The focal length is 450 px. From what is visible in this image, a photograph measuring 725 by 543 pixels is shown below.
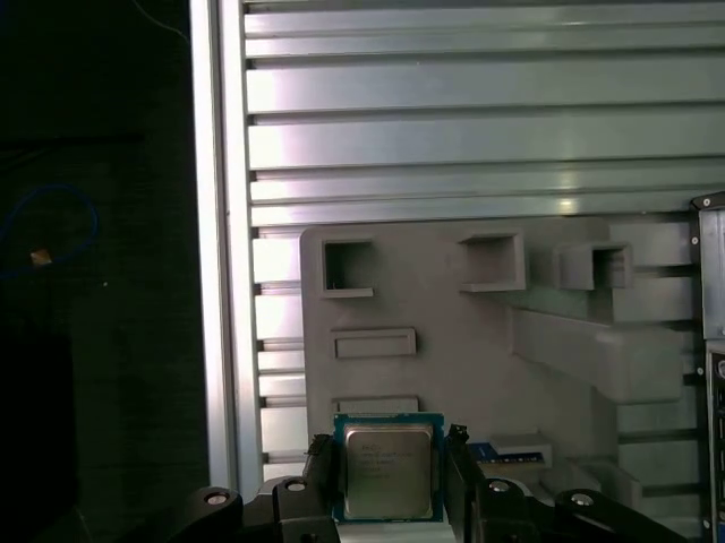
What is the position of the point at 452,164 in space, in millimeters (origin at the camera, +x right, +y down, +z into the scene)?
(65, -81, 320)

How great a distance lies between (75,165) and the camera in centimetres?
116.0

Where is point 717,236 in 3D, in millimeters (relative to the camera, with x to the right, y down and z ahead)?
(250, -29, 311)

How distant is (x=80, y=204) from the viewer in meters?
1.161

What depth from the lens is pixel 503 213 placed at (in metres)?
0.320

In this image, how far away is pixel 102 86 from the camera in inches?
45.52

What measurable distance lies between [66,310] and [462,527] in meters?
1.311

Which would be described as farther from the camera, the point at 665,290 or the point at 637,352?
the point at 665,290

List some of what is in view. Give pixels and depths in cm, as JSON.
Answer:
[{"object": "cpu", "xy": [387, 476], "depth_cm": 14.8}]

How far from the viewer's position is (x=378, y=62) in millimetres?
320

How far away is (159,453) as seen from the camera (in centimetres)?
116.1

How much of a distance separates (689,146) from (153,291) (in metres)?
1.151

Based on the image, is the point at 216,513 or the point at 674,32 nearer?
the point at 216,513

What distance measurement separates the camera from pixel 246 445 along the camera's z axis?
0.318 meters

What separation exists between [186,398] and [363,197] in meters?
1.026

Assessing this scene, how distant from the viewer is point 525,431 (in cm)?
31.4

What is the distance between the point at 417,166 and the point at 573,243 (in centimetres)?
12.2

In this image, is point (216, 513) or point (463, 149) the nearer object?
point (216, 513)
